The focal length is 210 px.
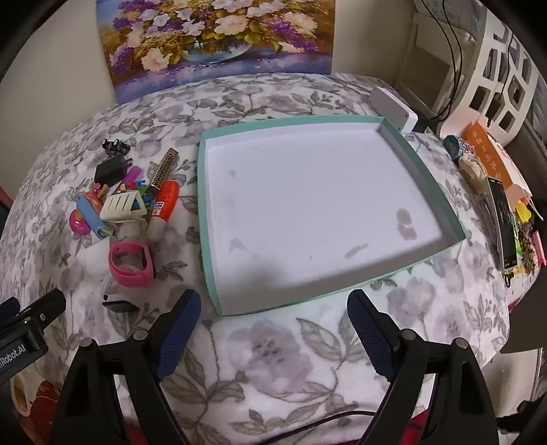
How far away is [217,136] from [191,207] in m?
0.108

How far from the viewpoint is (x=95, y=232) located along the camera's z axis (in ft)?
0.598

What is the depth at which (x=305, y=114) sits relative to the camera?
310 mm

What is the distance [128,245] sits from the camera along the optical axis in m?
0.192

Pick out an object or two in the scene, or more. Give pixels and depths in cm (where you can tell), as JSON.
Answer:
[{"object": "orange box", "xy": [489, 150]}, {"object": "tape roll", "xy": [454, 145]}, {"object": "phone", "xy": [503, 219]}, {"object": "flower painting", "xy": [215, 41]}, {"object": "empty teal tray", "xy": [203, 219], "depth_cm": 19.2}]

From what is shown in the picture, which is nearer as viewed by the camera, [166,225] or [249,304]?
[249,304]

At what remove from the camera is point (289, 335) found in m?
0.169

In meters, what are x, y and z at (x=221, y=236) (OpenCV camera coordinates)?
(-0.052, 0.001, 0.211)

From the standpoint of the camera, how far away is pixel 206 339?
0.549ft

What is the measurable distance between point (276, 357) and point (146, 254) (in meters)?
0.159

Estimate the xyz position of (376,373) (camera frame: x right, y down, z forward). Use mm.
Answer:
(97, 129, 148)

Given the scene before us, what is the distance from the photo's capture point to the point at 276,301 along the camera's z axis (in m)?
0.183

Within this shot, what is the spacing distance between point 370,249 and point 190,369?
0.701 ft

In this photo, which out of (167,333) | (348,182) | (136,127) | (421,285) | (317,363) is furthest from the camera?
(136,127)

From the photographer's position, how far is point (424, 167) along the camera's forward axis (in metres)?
0.227

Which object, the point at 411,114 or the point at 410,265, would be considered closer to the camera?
the point at 410,265

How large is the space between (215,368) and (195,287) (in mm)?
80

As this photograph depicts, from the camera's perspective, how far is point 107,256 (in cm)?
17.5
